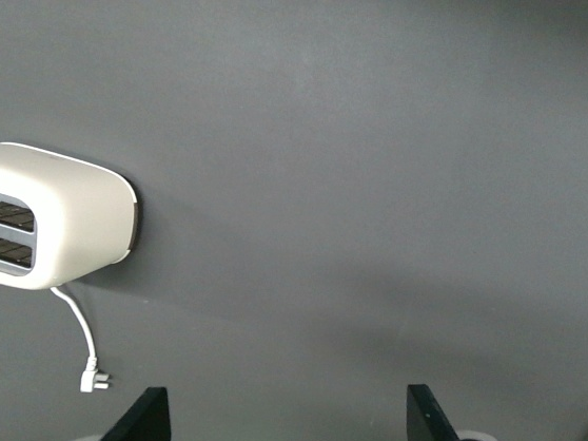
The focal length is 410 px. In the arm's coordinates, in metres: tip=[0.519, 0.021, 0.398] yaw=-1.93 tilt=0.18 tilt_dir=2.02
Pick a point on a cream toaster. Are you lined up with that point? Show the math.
Cream toaster: pixel (50, 217)
Going straight down, the gripper lands at: (345, 238)
Error right in the picture ≈ -0.298 m
Error up in the picture ≈ 0.048 m
Picture right, in the arm's axes = (cos(yaw), sin(yaw)) = (cos(-1.93), sin(-1.93)) = (-0.352, -0.936)
Picture up, in the arm's axes = (-sin(yaw), cos(yaw)) = (0.936, -0.352)
Move = error right × picture right + error up × picture up = -0.298 × (-0.352, -0.936) + 0.048 × (0.936, -0.352) = (0.150, 0.262) m
Target = tip + move = (0.519, 0.021) + (0.150, 0.262) = (0.669, 0.283) m
Distance to move = √(0.150² + 0.262²) = 0.302 m
Lined up (within 0.02 m)? 0.302 ≥ 0.02, so no
